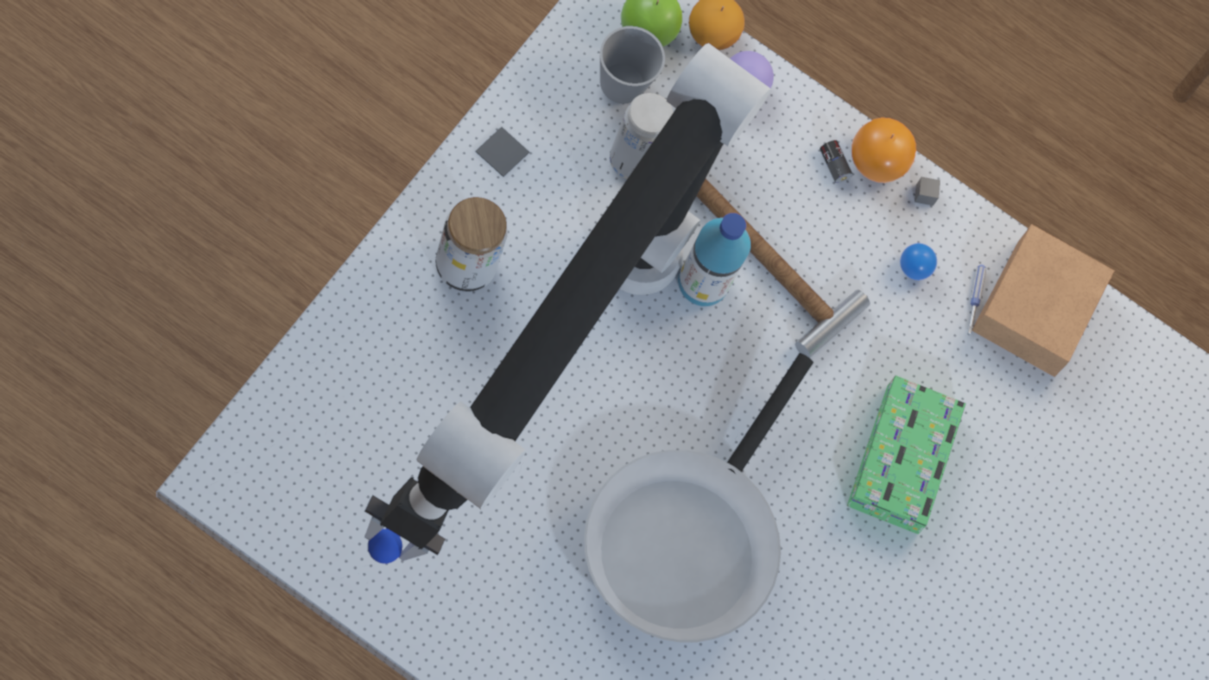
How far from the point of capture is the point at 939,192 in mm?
3371

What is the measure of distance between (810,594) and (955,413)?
294 millimetres

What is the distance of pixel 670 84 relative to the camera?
133.60 inches

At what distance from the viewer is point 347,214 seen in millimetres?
4121

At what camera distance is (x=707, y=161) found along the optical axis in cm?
300.0

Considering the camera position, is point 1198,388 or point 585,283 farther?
point 1198,388

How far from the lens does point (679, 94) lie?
2889 millimetres

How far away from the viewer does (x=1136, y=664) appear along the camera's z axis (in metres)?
3.216

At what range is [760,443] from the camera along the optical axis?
319.1 cm

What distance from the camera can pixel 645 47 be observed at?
334.6 cm

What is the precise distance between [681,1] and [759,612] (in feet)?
2.716

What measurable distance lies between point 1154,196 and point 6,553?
195.1cm

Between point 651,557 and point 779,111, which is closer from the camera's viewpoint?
point 651,557

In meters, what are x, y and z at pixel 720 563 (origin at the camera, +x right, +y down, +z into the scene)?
(0.141, 0.272, 3.172)

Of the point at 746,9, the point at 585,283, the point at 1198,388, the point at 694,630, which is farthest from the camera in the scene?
the point at 746,9

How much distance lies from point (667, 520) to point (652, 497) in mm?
34

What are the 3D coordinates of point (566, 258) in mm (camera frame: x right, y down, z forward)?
(-47, -103, 3285)
